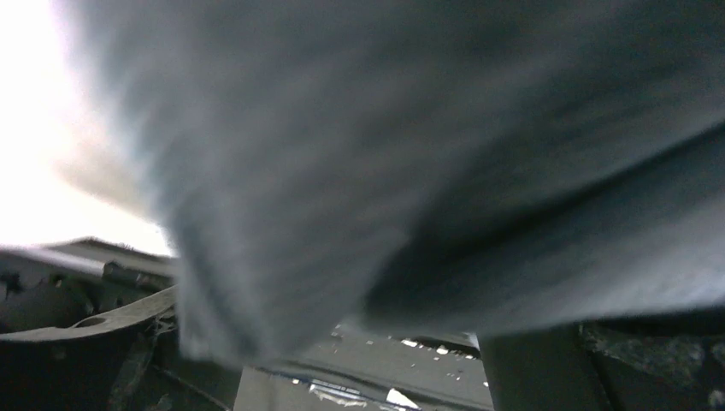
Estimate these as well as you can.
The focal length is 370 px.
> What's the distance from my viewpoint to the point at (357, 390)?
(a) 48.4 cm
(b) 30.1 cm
b
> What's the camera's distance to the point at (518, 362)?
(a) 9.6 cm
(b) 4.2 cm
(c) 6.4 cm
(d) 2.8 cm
a
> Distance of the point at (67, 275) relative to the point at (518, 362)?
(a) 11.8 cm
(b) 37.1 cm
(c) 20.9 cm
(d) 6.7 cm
b
